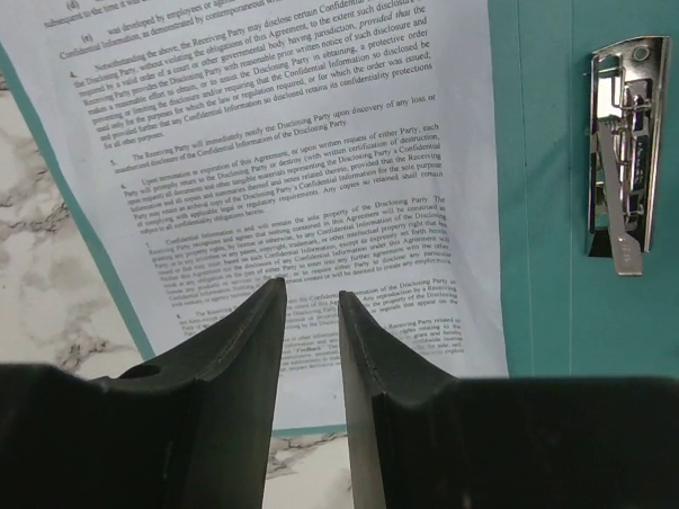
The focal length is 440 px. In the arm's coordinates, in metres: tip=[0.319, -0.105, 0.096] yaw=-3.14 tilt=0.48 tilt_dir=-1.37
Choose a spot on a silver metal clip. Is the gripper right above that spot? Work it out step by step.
Silver metal clip: at (630, 70)
Going straight down, the gripper lands at: (325, 217)
Gap right in the picture ≈ 0.128 m
Gap up in the picture ≈ 0.071 m
Picture right, in the arm's axes = (cos(yaw), sin(yaw)) = (cos(-3.14), sin(-3.14)) = (-1.000, -0.002)
Picture up, in the arm's axes = (-sin(yaw), cos(yaw)) = (0.002, -1.000)
Move = gap right × picture right + gap up × picture up = 0.128 × (-1.000, -0.002) + 0.071 × (0.002, -1.000) = (-0.128, -0.071) m
Target = tip + move = (0.319, -0.105) + (-0.128, -0.071) = (0.191, -0.176) m
Length of the move = √((-0.128)² + (-0.071)²) = 0.146 m
Lined up (within 0.02 m)? 0.146 ≥ 0.02, so no
